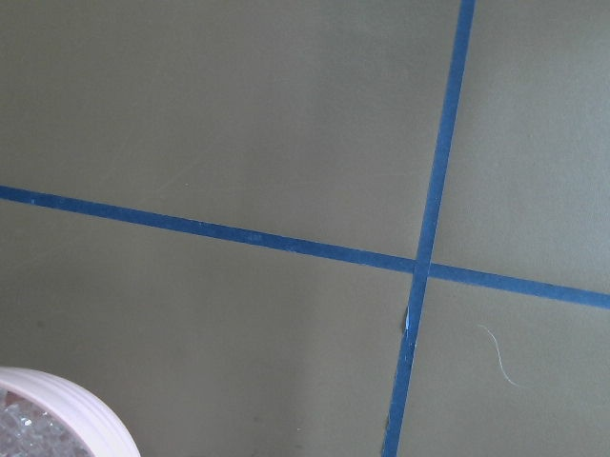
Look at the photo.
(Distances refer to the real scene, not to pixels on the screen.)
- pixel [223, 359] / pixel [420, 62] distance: 26 cm
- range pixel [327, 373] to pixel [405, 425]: 6 cm
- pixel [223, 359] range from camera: 32 cm
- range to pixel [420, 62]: 32 cm
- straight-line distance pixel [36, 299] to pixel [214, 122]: 18 cm
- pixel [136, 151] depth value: 32 cm
